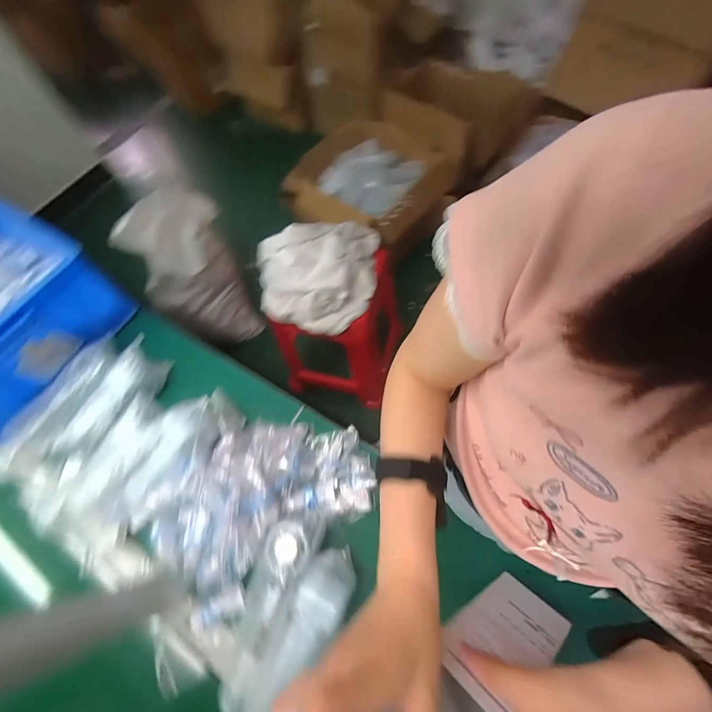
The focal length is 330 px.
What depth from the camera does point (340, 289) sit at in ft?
2.672

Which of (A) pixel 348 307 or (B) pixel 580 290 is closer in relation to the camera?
(B) pixel 580 290

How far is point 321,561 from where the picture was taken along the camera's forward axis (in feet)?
1.372

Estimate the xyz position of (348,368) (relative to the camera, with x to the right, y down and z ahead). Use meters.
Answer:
(-0.026, 0.047, 1.207)

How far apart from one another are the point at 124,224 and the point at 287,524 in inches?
44.16

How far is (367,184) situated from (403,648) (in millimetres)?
1603

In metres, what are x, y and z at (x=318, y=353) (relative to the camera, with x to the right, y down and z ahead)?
(-0.134, -0.010, 1.172)

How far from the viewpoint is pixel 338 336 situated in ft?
2.847

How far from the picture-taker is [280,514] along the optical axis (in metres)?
0.449

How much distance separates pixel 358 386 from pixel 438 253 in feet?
3.270

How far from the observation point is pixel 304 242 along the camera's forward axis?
82.3 centimetres

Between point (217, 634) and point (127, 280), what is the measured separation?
7.060 ft

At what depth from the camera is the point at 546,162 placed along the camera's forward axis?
0.145 metres

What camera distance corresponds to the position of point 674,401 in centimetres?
12.2

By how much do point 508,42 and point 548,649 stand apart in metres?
2.482

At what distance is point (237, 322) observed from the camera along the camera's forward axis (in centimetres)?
140.3

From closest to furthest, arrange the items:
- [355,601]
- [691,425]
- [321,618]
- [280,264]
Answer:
[691,425] → [321,618] → [355,601] → [280,264]

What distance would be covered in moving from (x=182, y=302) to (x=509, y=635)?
1.325m

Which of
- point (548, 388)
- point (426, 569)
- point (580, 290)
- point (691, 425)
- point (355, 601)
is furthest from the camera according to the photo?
point (355, 601)

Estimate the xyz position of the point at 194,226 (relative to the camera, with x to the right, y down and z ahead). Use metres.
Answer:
(-0.556, -0.446, 1.146)

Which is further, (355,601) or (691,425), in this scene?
(355,601)

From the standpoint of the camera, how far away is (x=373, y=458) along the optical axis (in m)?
0.506

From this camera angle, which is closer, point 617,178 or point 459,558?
point 617,178
